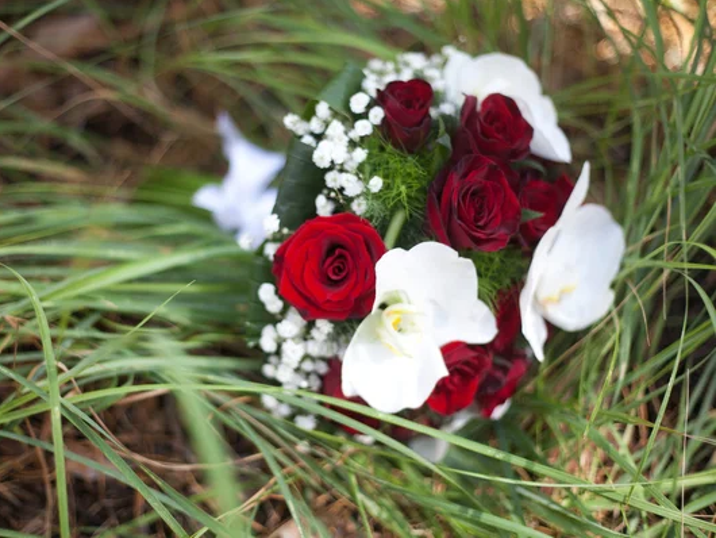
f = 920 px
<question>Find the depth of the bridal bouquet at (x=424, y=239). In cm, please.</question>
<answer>around 48.5 centimetres</answer>
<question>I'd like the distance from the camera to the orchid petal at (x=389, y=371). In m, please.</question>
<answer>around 0.471 metres</answer>
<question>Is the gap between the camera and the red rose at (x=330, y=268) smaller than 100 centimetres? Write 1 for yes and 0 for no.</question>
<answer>1</answer>
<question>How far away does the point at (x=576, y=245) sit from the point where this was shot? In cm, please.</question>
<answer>around 51.8 centimetres</answer>
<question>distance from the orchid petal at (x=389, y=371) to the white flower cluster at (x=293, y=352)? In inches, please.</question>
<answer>around 2.3 inches</answer>
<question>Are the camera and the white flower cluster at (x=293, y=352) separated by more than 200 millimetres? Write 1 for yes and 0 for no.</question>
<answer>1</answer>
